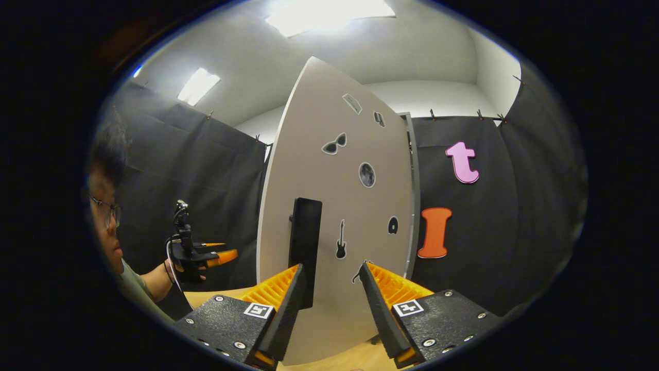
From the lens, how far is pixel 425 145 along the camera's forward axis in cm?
81.6

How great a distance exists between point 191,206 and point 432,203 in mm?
1483

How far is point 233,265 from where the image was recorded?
83.2cm

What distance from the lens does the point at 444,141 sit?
757mm

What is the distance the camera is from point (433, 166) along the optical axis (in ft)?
2.530

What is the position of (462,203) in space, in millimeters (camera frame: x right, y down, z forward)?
(671, 79, 648)

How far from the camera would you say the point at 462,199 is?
2.132 feet

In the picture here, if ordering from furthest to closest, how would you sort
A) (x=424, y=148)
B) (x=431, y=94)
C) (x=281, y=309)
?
(x=431, y=94) > (x=424, y=148) > (x=281, y=309)

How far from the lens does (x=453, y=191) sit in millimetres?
685

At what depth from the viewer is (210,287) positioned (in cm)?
64.3

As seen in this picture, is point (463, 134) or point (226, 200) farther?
point (226, 200)

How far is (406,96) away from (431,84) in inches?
18.29

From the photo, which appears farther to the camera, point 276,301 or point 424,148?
point 424,148

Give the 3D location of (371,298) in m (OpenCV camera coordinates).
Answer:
(0.031, 0.092, 0.096)

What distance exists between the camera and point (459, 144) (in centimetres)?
69.9

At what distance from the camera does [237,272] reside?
82.2 centimetres

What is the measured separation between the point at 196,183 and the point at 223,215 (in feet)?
1.179

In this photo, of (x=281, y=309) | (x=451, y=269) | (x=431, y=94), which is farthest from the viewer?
(x=431, y=94)

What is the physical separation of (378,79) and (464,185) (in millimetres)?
1987

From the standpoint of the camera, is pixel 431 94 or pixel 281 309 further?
pixel 431 94

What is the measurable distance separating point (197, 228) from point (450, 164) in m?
1.587

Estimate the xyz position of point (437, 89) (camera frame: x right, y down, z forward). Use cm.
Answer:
(131.2, -138.3, 134.3)

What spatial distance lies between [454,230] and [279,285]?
0.866m
